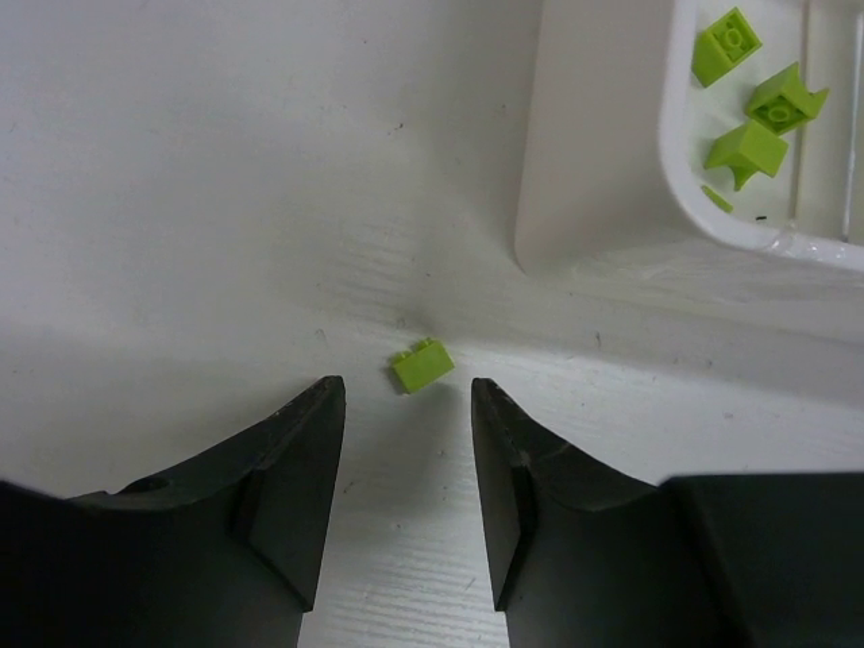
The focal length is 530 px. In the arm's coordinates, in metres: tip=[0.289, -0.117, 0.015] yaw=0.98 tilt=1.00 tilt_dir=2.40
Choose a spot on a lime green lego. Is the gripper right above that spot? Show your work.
Lime green lego: at (724, 46)
Spot straight below the gripper: (412, 389)
Offset right in the image: about 0.104 m
Offset up in the image: about 0.113 m
Image right, in the arm's axes = (cos(yaw), sin(yaw)) = (cos(0.98), sin(0.98)) = (0.557, 0.830)
Image up, in the arm's axes = (-sin(yaw), cos(yaw)) = (-0.830, 0.557)
Move = offset right * image right + offset up * image up = 0.104 * (0.557, 0.830) + 0.113 * (-0.830, 0.557) = (-0.036, 0.149) m
New position = tip + move = (0.289, -0.117) + (-0.036, 0.149) = (0.253, 0.032) m
Length of the move = sqrt((-0.036)^2 + 0.149^2) = 0.153 m
Lined up (within 0.02 m)? 0.153 >= 0.02, so no
